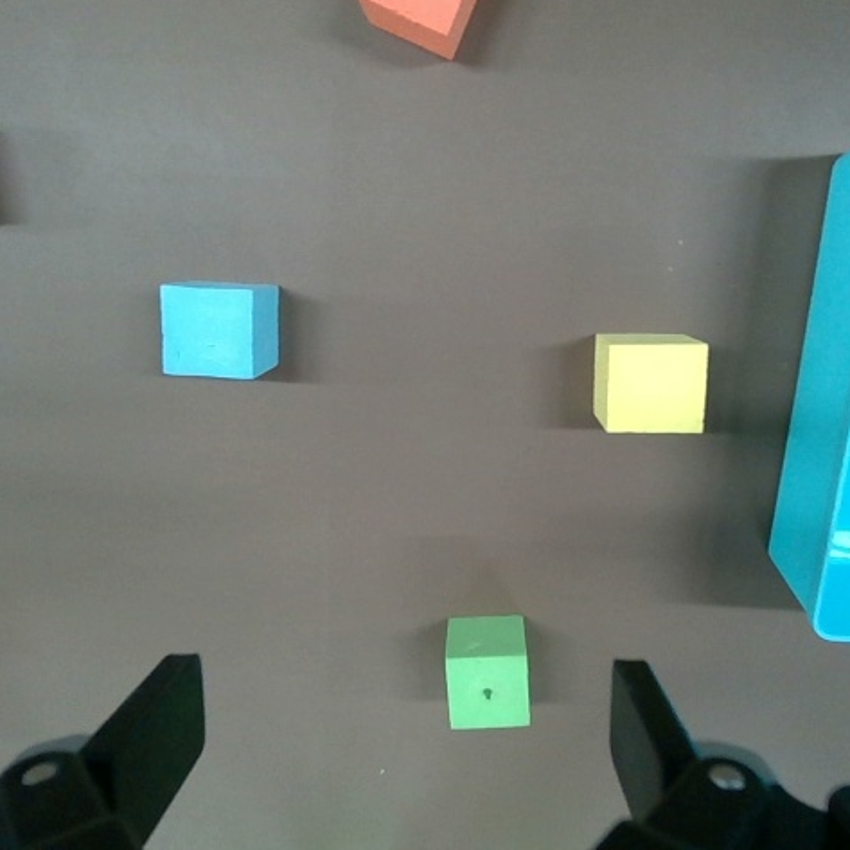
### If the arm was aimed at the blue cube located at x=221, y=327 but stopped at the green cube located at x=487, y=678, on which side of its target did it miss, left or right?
Right

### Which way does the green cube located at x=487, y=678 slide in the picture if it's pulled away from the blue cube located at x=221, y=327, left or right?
Right

